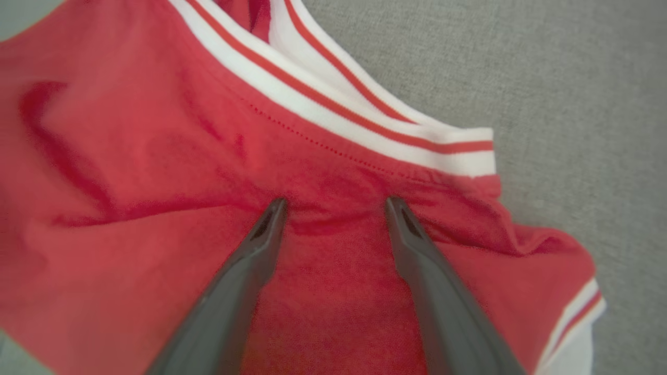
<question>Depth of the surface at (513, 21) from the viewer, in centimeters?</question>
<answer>10.9 cm</answer>
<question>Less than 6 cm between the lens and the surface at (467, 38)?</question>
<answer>no</answer>
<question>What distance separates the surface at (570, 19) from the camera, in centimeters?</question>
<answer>10.7 cm</answer>
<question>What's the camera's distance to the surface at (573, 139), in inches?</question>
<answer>3.8 in</answer>
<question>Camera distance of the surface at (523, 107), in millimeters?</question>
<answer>101 mm</answer>
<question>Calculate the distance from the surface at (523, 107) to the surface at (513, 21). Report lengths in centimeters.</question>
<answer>4.3 cm</answer>
